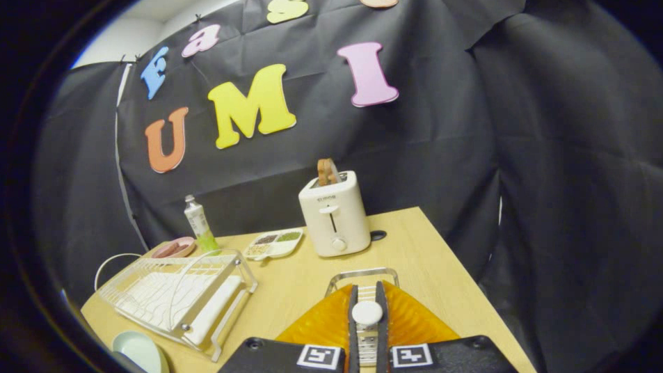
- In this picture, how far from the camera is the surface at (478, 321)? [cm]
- 16.2 centimeters
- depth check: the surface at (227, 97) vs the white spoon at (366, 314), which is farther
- the surface at (227, 97)
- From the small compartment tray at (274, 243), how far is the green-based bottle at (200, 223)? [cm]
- 24.6 centimeters
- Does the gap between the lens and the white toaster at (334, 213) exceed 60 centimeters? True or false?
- false
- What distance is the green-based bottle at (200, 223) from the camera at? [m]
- 0.572 meters
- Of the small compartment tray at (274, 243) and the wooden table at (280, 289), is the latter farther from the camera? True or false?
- false
